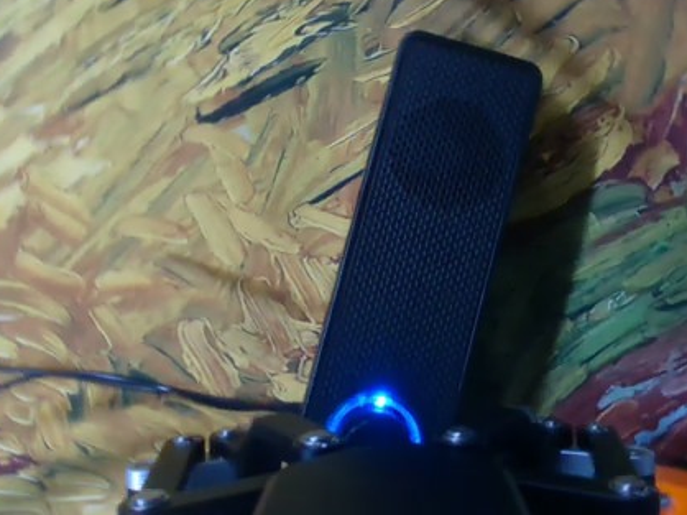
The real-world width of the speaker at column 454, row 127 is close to 6 cm.
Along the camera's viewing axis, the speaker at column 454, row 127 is 29 cm out.
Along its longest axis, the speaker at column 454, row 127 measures 14 cm.
